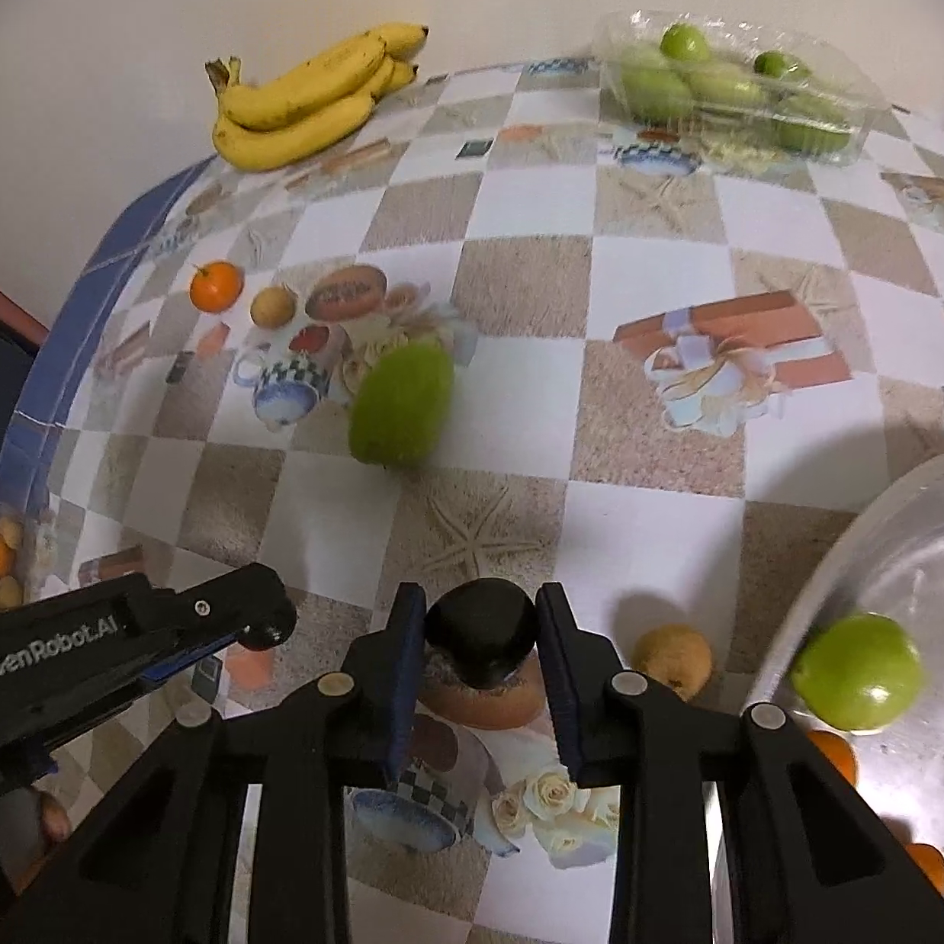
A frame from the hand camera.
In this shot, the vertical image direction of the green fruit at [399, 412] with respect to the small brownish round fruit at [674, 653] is up.
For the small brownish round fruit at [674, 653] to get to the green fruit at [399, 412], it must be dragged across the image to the left.
